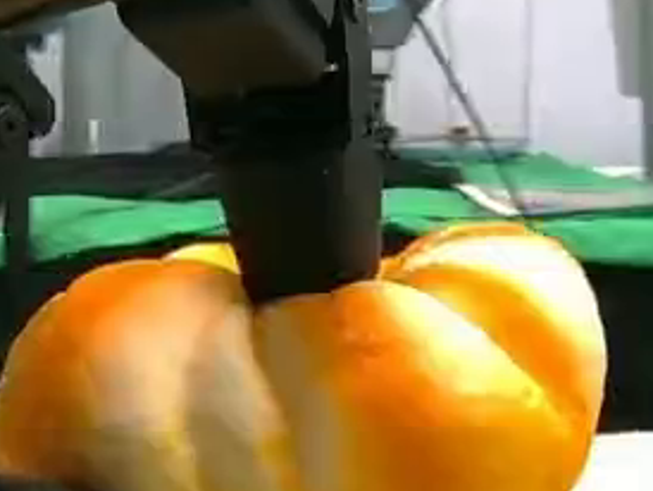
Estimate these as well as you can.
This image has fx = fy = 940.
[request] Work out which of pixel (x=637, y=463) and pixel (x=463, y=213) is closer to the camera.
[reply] Pixel (x=637, y=463)
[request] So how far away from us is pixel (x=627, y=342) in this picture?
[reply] 949mm
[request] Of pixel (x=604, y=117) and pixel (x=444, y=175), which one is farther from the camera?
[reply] Pixel (x=604, y=117)
